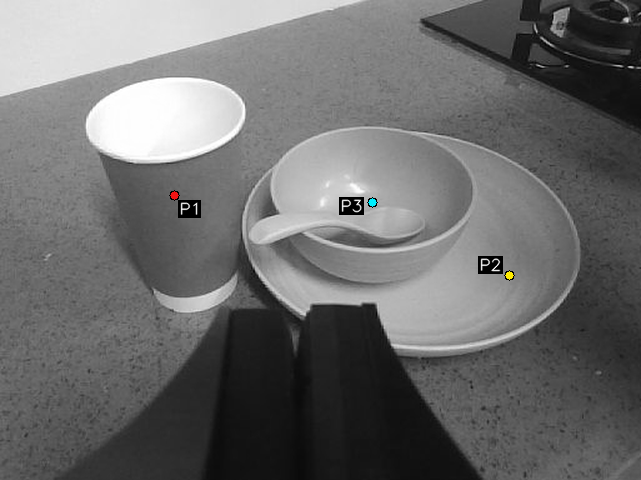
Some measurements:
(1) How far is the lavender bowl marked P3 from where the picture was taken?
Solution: The lavender bowl marked P3 appears at a camera distance of 47.2 centimetres.
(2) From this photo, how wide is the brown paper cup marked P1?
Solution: Measured across, the brown paper cup marked P1 comes to 7.4 centimetres.
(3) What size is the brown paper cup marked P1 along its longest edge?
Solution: The overall length of the brown paper cup marked P1 works out to 14.8 centimetres.
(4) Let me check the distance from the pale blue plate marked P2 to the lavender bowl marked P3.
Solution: Straight-line distance, the pale blue plate marked P2 to the lavender bowl marked P3: 11.2 centimetres.
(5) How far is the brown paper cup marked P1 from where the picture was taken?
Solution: The brown paper cup marked P1 sits 33.5 centimetres from the camera.
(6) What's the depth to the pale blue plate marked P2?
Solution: The pale blue plate marked P2 has a depth from the camera of 41.6 centimetres.
